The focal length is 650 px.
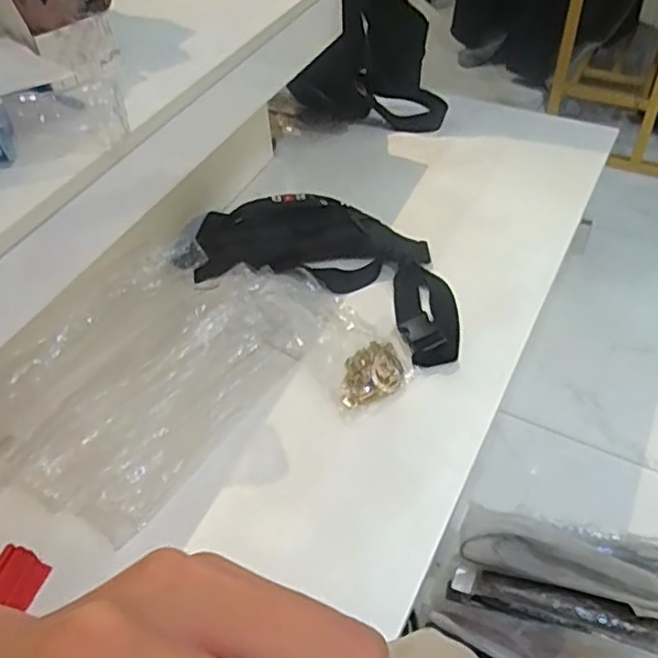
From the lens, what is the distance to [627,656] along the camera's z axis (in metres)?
0.777

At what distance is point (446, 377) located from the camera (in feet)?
2.670

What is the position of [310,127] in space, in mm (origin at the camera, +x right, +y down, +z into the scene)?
(-36, -395, 1265)

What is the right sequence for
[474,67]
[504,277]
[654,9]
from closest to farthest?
[504,277], [654,9], [474,67]

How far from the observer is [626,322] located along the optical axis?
49.55 inches

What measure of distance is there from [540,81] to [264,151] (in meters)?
1.245

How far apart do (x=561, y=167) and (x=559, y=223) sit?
16.8 centimetres

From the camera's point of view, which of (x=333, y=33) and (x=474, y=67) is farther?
(x=474, y=67)

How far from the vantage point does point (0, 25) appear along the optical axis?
76.2cm

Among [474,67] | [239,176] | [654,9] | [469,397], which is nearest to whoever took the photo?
[469,397]

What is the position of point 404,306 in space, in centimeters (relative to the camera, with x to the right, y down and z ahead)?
(10.5, -3.1, 89.7)

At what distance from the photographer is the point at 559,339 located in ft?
4.057

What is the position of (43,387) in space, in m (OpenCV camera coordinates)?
(-0.314, 0.065, 0.712)

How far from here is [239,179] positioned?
1.114 m

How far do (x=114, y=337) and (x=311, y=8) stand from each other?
0.559 m

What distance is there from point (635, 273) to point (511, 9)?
1.082 metres

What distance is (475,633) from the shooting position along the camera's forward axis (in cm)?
83.9

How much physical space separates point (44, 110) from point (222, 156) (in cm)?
43.0

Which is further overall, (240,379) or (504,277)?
(504,277)

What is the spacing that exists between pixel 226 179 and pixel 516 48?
4.546ft

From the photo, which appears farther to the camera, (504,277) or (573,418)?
(573,418)

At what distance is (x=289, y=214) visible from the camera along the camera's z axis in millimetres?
981

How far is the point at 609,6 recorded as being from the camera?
1649 millimetres
